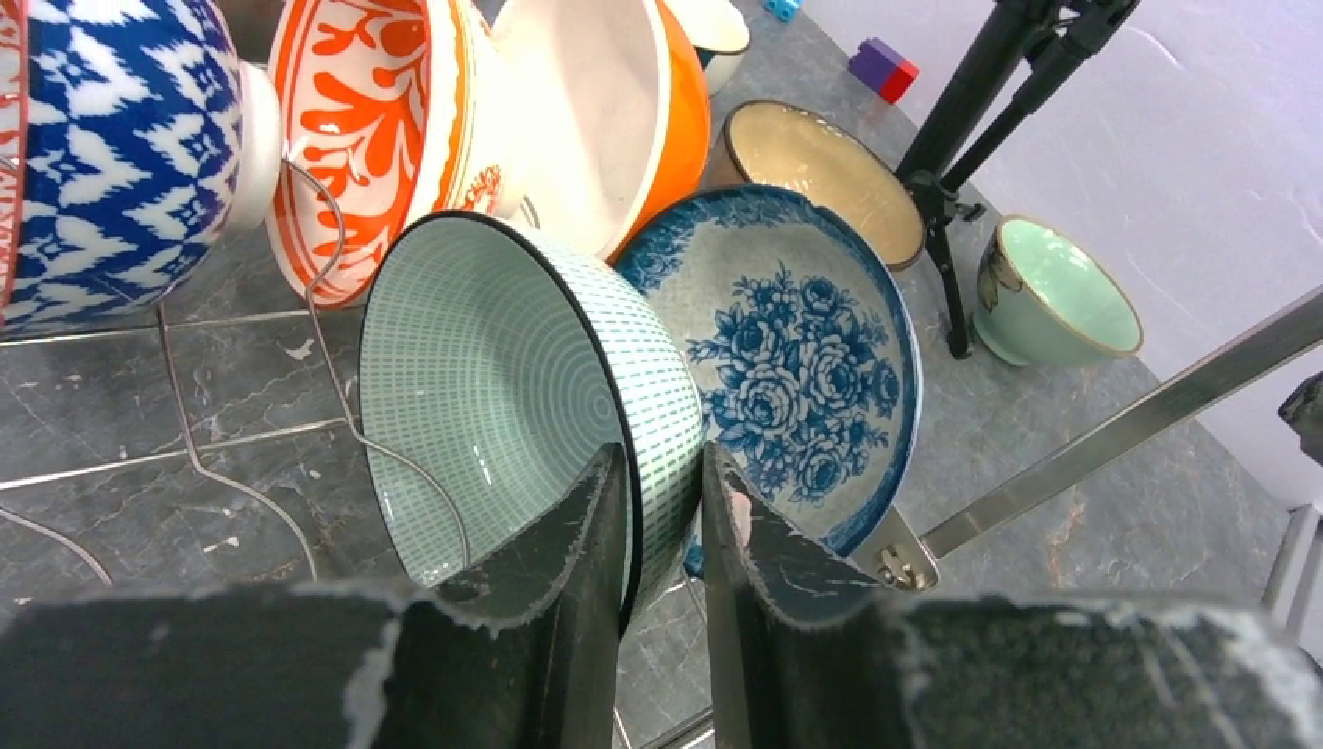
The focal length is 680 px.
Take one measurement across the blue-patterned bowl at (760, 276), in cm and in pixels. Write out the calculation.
Actual size ≈ 10.6 cm
Edges: (710, 192), (883, 510)
Apparent size = √((883 - 710)² + (510 - 192)²) = 362 px
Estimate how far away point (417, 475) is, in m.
0.193
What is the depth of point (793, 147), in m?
0.411
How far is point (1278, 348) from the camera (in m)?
0.149
